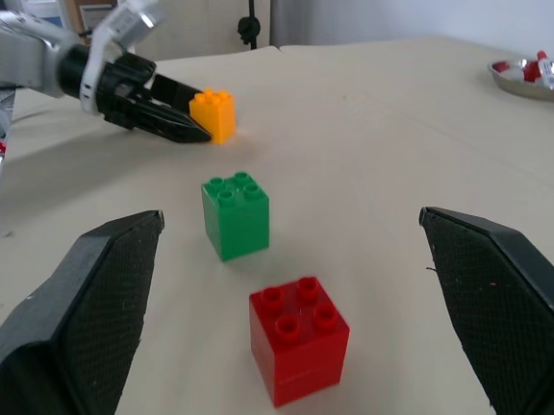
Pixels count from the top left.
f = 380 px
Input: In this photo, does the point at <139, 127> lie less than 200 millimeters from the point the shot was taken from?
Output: Nope.
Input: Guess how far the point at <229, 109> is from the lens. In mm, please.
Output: About 348 millimeters from the camera.
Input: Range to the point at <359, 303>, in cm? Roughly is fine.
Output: 20 centimeters from the camera.
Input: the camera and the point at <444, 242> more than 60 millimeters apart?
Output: Yep.
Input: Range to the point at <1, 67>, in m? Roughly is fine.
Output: Estimated at 0.31 meters.
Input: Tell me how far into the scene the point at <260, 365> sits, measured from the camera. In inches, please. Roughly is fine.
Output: Somewhere near 6 inches.
